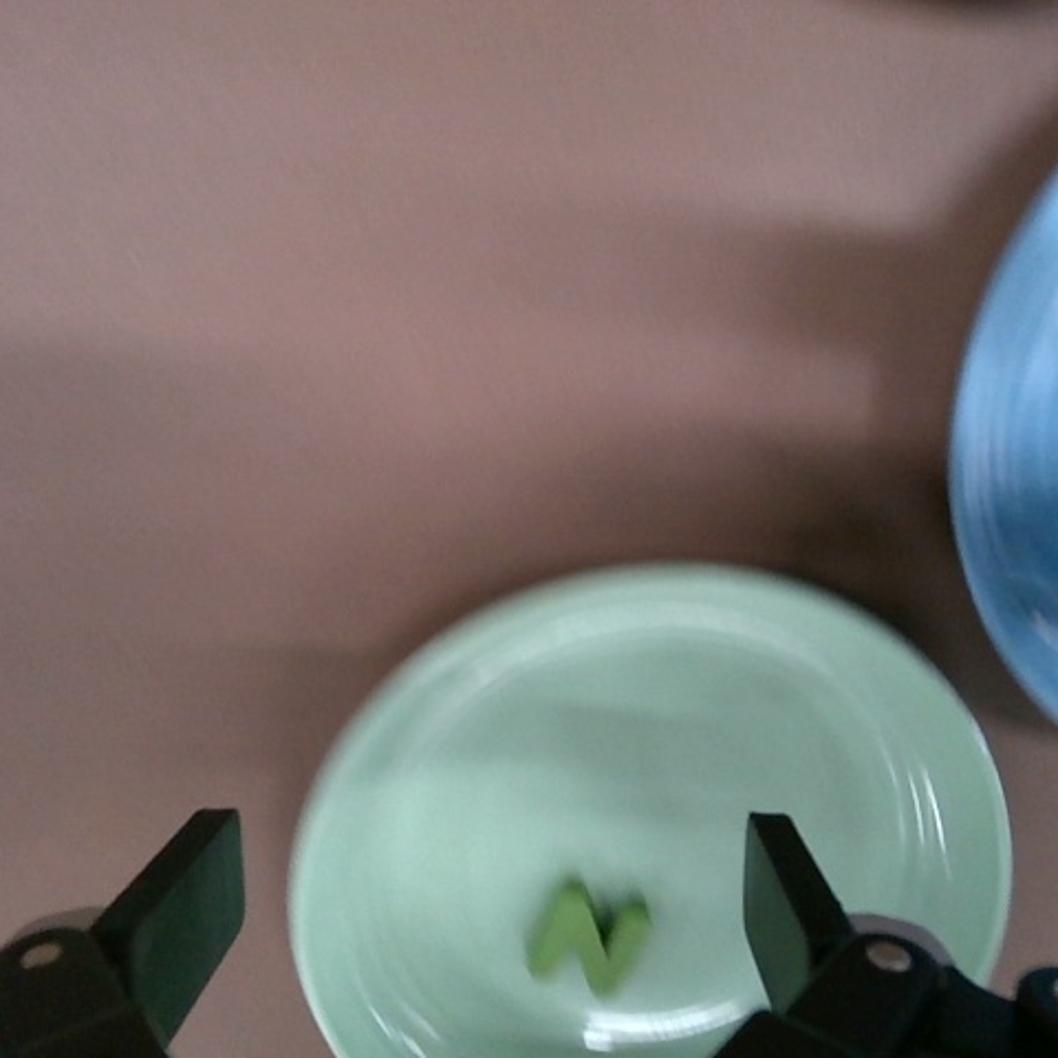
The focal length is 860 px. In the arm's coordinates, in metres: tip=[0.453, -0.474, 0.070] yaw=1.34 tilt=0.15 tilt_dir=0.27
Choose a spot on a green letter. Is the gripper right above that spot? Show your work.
Green letter: pixel (589, 937)
Where the gripper would land: (489, 707)
Error right in the picture ≈ 0.027 m
Error up in the picture ≈ -0.073 m
Picture right, in the arm's axes = (cos(yaw), sin(yaw)) = (cos(1.34), sin(1.34)) = (0.229, 0.973)
Picture up, in the arm's axes = (-sin(yaw), cos(yaw)) = (-0.973, 0.229)
Move = error right × picture right + error up × picture up = 0.027 × (0.229, 0.973) + (-0.073) × (-0.973, 0.229) = (0.077, 0.010) m
Goal = tip + move = (0.453, -0.474) + (0.077, 0.010) = (0.530, -0.464) m
Distance to move = √(0.077² + 0.010²) = 0.078 m
Lined up (within 0.02 m)? 0.078 ≥ 0.02, so no
